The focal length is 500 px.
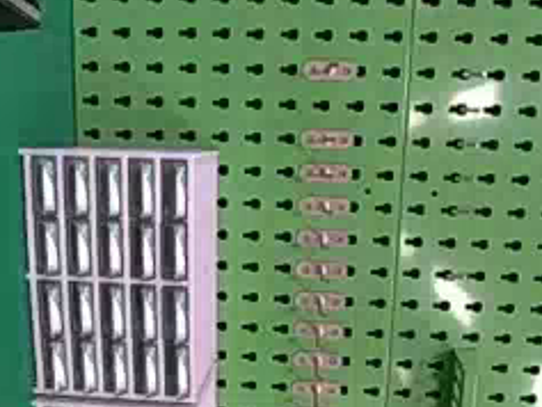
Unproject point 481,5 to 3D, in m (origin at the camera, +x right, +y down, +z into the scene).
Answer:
(0.297, -0.279, 0.698)

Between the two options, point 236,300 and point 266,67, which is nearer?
point 266,67

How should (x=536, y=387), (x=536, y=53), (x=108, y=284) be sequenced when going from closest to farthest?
(x=108, y=284), (x=536, y=53), (x=536, y=387)

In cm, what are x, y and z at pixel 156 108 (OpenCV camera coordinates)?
(-17.1, -14.2, 75.2)

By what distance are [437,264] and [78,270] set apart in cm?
51.6

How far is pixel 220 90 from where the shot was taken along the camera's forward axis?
2.438 feet

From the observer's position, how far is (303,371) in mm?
787

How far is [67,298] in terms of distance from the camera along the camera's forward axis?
64.0cm

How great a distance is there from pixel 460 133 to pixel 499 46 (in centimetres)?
13.1

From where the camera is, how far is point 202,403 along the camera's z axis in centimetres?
70.4

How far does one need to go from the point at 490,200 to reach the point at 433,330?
22.0 cm

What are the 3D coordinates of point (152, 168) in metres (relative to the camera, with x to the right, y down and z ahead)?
(-0.145, -0.043, 0.609)

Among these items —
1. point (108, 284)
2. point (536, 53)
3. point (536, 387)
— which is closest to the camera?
point (108, 284)

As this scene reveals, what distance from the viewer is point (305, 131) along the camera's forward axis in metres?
0.740

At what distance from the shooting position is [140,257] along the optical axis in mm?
635

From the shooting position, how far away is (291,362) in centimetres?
78.7

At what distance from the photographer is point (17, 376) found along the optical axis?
63.4 cm

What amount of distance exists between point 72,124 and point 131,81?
112 mm

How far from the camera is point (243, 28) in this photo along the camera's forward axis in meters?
0.729

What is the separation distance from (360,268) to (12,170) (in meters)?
0.499

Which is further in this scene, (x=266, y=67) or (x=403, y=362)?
(x=403, y=362)

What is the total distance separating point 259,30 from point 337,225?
31.6cm

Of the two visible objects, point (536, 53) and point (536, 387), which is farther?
point (536, 387)
